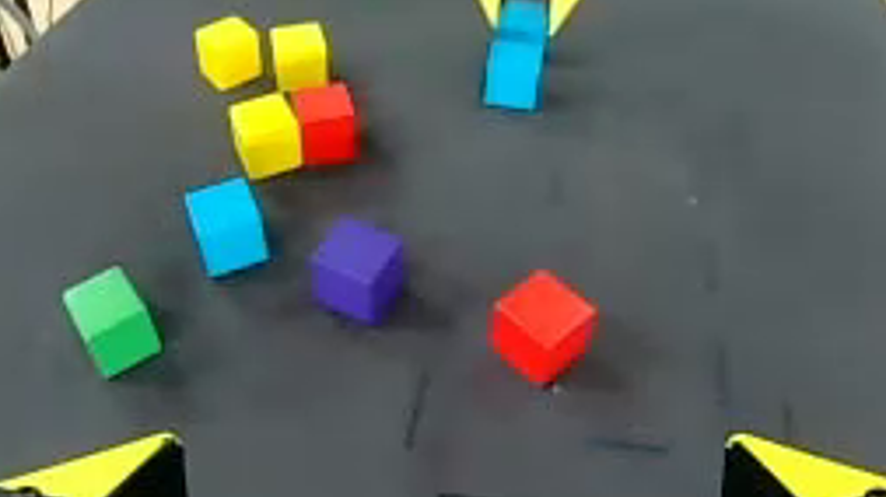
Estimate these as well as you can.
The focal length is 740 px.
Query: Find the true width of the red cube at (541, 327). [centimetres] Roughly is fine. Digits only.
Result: 4
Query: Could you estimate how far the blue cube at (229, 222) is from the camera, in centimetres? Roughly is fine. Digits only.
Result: 32
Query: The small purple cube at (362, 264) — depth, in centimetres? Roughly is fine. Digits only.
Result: 30
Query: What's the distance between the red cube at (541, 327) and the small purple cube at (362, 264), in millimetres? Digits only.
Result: 78
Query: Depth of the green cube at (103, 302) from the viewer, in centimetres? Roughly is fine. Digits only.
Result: 27
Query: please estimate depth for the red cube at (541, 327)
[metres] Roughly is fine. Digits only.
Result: 0.29
